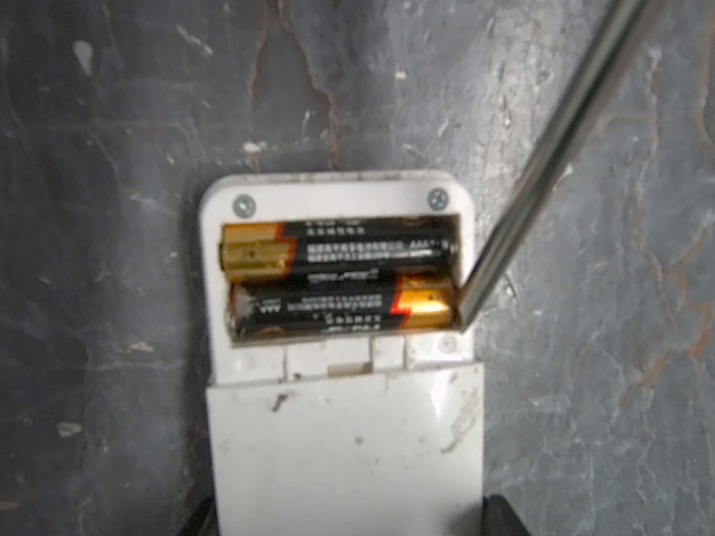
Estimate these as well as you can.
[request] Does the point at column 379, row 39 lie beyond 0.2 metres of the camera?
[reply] no
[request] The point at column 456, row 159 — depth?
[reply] 0.095 metres
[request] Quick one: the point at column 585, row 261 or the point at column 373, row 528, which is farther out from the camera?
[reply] the point at column 585, row 261
